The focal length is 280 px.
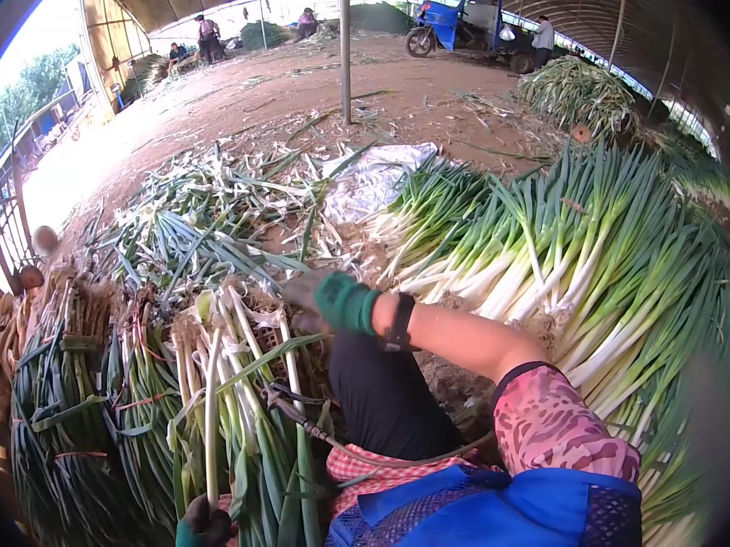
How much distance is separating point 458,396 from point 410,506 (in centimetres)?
57.6

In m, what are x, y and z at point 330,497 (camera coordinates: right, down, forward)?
(-0.065, 0.408, 0.389)

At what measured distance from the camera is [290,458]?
473 millimetres

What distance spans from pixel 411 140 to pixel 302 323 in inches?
61.68

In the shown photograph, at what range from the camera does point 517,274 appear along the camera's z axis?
69.2 centimetres

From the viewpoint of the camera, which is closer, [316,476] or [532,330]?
[316,476]

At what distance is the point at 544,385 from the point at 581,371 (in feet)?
1.414

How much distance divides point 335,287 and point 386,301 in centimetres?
7.8

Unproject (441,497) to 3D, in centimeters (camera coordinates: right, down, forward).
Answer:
(8.3, 24.5, 22.6)

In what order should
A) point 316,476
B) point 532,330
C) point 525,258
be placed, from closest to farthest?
point 316,476 → point 532,330 → point 525,258

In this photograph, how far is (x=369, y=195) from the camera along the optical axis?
1.328 meters

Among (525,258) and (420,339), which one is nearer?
(420,339)

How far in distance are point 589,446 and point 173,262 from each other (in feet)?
4.451

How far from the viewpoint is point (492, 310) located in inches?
25.91

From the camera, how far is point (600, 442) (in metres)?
0.116

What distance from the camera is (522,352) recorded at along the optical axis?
29.4cm

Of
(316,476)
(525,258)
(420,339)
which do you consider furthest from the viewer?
(525,258)

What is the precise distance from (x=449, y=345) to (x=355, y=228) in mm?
890

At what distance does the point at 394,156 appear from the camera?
5.009 ft

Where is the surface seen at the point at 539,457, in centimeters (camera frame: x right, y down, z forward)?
(13.2, 13.9, 14.8)

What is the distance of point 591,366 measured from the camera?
1.578 ft

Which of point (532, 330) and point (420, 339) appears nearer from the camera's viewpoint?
point (420, 339)

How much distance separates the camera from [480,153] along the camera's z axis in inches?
62.87
